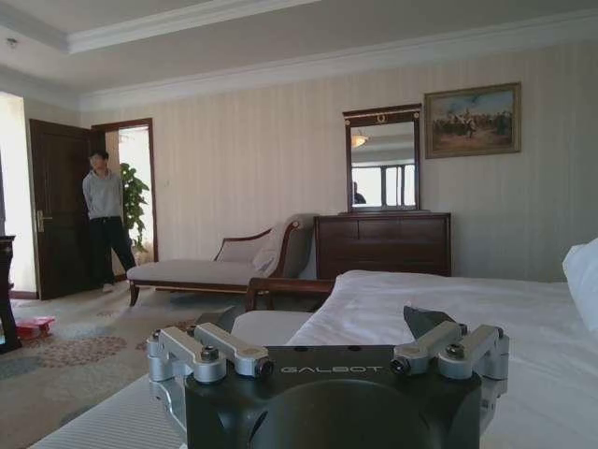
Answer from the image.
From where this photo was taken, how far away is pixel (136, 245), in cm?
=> roughly 475.7 centimeters
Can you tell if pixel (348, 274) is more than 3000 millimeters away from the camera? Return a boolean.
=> false
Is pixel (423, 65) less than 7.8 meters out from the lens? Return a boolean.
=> true
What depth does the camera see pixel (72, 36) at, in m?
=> roughly 3.392 meters
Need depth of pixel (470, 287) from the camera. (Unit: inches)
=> roughly 52.8 inches
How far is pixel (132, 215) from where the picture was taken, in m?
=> roughly 4.758 meters
